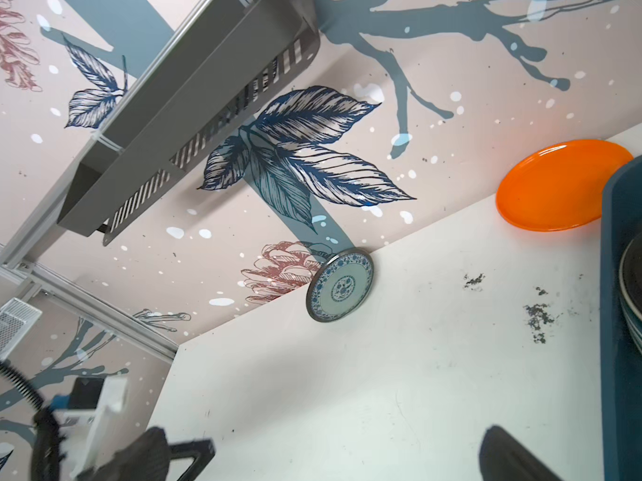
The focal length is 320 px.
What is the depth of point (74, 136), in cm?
51.2
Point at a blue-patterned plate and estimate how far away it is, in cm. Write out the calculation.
Pixel: (343, 278)
Edges: (308, 313), (371, 259)
Size in the image = sqrt((371 - 308)^2 + (313 - 259)^2) = 83 px
Real size ≈ 15.0 cm
Distance from the camera = focal length * real size / size in the image = 320 * 15.0 / 83 = 57.8 cm
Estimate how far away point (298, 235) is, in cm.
61.9
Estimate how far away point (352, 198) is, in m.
0.557
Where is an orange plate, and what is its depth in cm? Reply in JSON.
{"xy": [550, 190], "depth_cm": 43.5}
